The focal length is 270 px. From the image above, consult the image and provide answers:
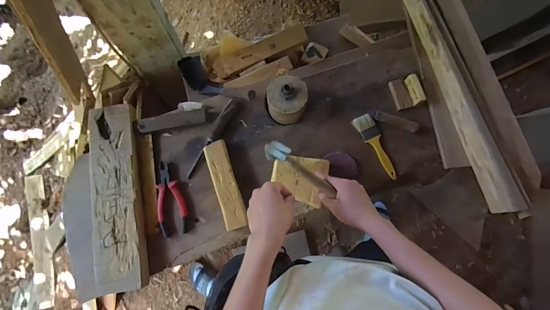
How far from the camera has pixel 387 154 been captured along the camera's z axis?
694 millimetres

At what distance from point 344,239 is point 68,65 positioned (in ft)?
4.329

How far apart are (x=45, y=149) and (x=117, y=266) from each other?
83.25 inches

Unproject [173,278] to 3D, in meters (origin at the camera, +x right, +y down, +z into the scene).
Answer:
(-0.513, 0.626, 1.387)

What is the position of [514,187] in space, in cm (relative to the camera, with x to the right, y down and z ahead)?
(53.0, 7.3, 60.6)

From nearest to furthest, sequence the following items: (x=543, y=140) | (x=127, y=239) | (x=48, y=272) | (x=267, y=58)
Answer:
(x=127, y=239), (x=267, y=58), (x=543, y=140), (x=48, y=272)

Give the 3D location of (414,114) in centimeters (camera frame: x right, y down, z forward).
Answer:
(36.3, -10.6, 71.3)

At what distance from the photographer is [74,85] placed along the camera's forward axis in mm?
898

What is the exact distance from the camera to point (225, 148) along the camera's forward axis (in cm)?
69.2

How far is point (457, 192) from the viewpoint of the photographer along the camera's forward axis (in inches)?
54.73

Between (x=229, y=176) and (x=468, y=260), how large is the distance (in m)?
1.265

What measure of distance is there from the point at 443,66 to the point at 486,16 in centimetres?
142.3

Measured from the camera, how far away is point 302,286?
408mm

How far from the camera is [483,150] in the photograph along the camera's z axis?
0.639 metres

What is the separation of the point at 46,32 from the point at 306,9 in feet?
4.697

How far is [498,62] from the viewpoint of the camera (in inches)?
63.61

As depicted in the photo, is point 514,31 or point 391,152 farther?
point 514,31

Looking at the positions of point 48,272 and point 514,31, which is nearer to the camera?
point 514,31

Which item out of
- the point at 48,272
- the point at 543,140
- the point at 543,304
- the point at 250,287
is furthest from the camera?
the point at 48,272

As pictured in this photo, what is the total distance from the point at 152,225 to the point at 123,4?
1.737ft

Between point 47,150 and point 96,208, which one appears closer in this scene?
point 96,208

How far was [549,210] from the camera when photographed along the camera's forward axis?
1263 mm

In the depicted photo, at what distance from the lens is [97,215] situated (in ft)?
2.161
